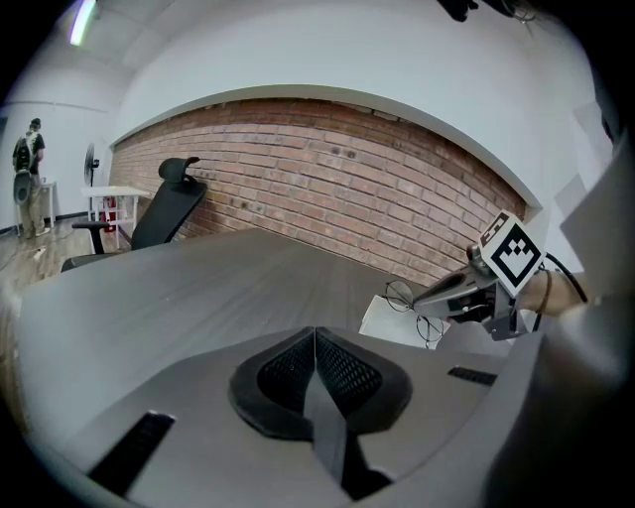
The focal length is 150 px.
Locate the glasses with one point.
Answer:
[401, 295]

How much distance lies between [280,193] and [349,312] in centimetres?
61.2

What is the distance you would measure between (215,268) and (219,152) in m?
0.829

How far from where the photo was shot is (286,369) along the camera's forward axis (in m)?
0.074

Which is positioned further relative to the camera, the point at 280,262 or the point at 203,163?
the point at 203,163

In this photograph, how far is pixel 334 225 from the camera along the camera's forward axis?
66.2cm

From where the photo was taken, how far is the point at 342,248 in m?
0.677

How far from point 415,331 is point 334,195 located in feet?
1.899

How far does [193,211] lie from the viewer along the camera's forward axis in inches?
32.36

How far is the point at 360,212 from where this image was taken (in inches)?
24.58

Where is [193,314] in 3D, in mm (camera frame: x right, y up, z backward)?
(-168, -82, -168)

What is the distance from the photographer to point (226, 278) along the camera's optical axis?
0.272 meters

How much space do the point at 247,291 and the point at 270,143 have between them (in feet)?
2.400

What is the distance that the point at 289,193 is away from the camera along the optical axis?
0.670 meters

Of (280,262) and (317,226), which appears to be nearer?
(280,262)

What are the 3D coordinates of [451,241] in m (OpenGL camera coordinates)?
(0.642, 0.066, -0.558)

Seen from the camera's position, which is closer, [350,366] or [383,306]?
[350,366]

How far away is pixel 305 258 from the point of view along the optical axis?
0.519 metres
